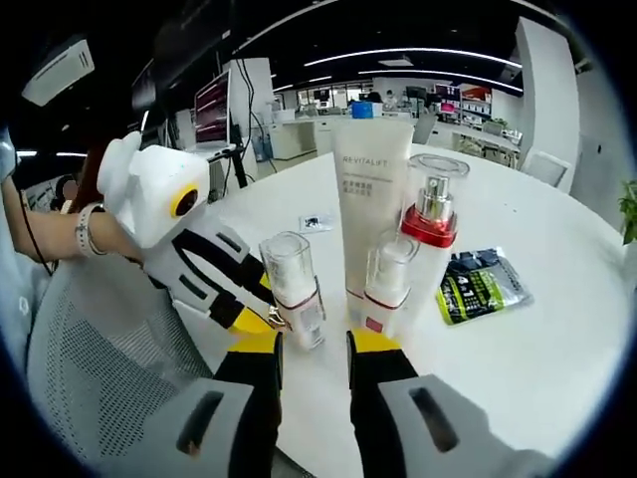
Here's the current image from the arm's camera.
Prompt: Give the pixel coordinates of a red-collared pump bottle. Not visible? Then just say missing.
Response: (429, 234)

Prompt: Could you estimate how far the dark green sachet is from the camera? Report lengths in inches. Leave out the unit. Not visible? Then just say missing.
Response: 8.2

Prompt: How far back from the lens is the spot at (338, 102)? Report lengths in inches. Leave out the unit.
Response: 185.1

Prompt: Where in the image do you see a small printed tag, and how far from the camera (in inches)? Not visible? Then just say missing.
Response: (315, 222), 15.0 inches

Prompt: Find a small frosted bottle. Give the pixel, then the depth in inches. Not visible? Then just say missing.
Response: (384, 284), 4.8 inches

